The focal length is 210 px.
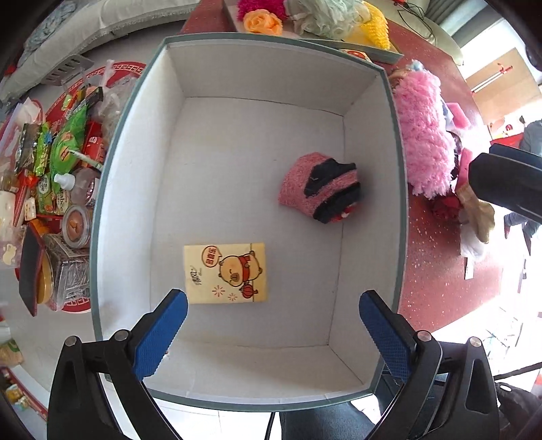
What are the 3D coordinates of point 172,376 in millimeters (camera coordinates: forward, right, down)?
(119, -78, 112)

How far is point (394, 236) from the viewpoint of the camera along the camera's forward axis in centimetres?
13.1

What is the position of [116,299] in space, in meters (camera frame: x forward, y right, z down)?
(0.121, -0.120, 0.052)

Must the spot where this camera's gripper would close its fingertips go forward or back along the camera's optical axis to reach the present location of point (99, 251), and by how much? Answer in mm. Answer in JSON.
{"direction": "back", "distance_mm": 29}

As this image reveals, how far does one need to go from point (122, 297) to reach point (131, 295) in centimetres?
1.7

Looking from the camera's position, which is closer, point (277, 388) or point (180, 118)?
point (277, 388)

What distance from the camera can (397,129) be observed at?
5.04 inches

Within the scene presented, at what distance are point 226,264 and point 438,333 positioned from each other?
14.06 inches

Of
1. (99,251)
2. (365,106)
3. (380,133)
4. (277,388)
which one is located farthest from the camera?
(365,106)

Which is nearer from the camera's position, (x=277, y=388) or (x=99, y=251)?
(x=99, y=251)

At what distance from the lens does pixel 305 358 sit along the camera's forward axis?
17.6 centimetres

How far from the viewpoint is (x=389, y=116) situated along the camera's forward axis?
0.134 metres

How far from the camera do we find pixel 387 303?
12.8cm

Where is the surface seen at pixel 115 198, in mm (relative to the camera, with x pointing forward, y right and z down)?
(116, -112, -23)

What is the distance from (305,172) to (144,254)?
0.563 ft

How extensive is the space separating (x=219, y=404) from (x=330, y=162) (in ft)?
0.713

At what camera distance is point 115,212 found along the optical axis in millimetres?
119

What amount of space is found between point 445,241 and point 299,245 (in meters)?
0.249

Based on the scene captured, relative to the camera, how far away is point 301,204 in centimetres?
18.8

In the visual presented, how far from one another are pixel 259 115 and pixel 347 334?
252 millimetres

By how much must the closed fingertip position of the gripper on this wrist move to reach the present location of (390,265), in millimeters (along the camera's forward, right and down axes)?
(1, 85, -10)

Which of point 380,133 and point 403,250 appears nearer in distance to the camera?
point 403,250

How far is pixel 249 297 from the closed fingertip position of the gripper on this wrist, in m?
0.058

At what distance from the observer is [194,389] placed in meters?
0.109

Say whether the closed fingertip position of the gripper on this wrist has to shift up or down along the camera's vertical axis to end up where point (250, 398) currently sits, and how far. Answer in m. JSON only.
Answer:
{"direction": "down", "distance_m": 0.081}

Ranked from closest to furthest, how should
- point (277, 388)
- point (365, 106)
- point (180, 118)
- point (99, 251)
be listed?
1. point (99, 251)
2. point (277, 388)
3. point (365, 106)
4. point (180, 118)

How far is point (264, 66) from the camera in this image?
156 millimetres
